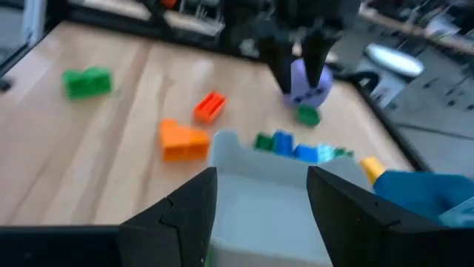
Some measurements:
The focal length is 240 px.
Query: If someone said the green brick near (87, 84) is to the right of the blue brick near (305, 152) in this photo, would they be right? Return JSON.
Result: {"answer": "no"}
Query: Moving a pointer leftward across the image, is the blue brick near (305, 152) reached after the green brick near (87, 84)? Return JSON.
Result: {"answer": "no"}
